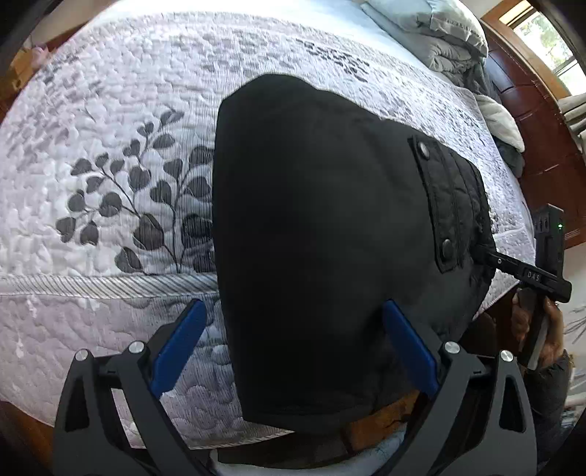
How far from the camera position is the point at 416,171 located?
148 mm

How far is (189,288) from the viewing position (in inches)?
5.90

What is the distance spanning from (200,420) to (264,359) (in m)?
0.091

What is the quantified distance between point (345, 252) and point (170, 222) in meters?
0.128

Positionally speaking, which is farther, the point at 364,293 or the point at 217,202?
the point at 217,202

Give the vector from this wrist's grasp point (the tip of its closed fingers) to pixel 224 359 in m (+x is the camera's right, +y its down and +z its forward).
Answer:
(-0.051, 0.051, 0.013)

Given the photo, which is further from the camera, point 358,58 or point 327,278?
point 358,58

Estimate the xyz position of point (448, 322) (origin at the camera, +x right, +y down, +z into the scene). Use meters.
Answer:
(0.130, 0.068, 0.149)

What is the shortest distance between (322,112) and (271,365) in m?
0.154

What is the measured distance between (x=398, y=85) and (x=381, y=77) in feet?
0.192

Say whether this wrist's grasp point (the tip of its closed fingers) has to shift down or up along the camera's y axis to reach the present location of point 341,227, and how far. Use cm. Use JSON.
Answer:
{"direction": "up", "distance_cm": 4.2}

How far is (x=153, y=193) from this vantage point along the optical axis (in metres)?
0.150

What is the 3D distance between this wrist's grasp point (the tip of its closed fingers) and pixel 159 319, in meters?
0.099

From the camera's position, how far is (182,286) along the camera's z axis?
0.148m

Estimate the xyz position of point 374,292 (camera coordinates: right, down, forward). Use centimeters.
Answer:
(4.4, 2.8, 11.7)

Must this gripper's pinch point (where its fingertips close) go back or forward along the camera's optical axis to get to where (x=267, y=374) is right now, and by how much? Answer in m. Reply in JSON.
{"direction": "back", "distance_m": 0.023}

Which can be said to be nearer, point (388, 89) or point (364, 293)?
point (364, 293)

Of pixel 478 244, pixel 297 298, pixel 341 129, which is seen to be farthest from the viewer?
pixel 478 244

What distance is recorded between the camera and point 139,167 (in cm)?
14.9

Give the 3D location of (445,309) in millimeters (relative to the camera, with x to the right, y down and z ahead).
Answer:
(124, 56, 148)

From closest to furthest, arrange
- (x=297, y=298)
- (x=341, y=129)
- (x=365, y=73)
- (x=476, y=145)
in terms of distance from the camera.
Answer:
(x=297, y=298) → (x=341, y=129) → (x=365, y=73) → (x=476, y=145)

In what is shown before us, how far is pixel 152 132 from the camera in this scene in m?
0.162

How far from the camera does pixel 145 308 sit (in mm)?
132

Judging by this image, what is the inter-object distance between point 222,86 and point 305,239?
223mm

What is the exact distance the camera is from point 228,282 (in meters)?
0.124

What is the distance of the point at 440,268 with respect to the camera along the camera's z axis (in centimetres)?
15.0

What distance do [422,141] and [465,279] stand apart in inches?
5.35
